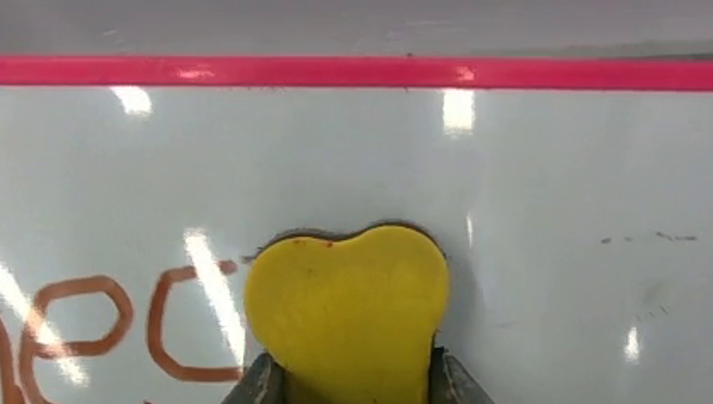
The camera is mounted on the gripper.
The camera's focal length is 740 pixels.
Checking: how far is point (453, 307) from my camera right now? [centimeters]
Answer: Looking through the camera, point (453, 307) is about 15.2 centimeters away.
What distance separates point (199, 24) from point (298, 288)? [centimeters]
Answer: A string stretched from point (199, 24) to point (298, 288) would measure 34.2 centimeters.
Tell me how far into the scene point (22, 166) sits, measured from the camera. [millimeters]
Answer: From the lens, point (22, 166) is about 161 millimeters away.
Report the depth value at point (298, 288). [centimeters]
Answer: In this image, the depth of point (298, 288) is roughly 13.1 centimeters.
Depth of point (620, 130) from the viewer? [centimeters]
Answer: From the lens, point (620, 130) is about 15.0 centimeters away.
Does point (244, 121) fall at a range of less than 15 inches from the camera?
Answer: Yes.
